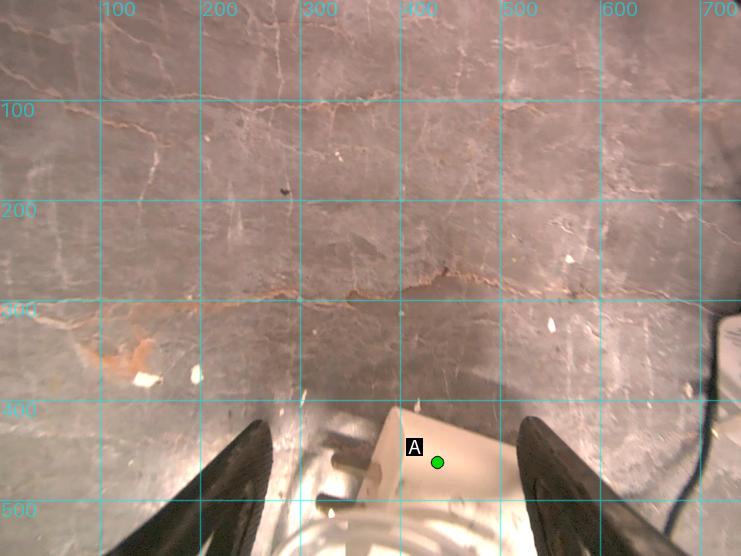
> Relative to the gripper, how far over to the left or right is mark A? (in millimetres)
Right: 12 mm.
